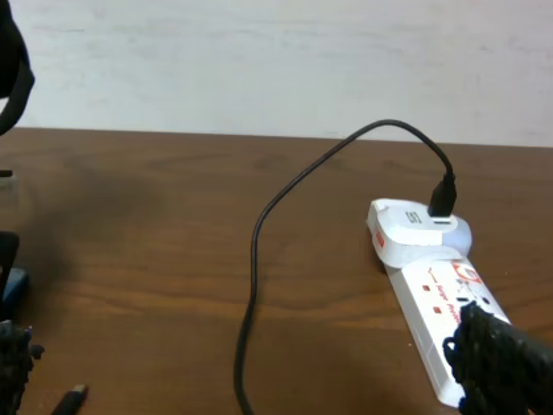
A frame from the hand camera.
The real-world distance between the spot at pixel (404, 336) and the spot at pixel (111, 250) is approximately 0.248 m.
Measured from the camera, the spot at pixel (111, 250) is 0.369 m away.
Comparing the spot at pixel (379, 29) with the spot at pixel (528, 349), the object at greater depth is the spot at pixel (379, 29).
Checking the spot at pixel (384, 286) against the spot at pixel (56, 4), the farther from the camera turns out to be the spot at pixel (56, 4).
The vector from the spot at pixel (135, 309) to the spot at pixel (384, 286) has a length of 0.198 m.
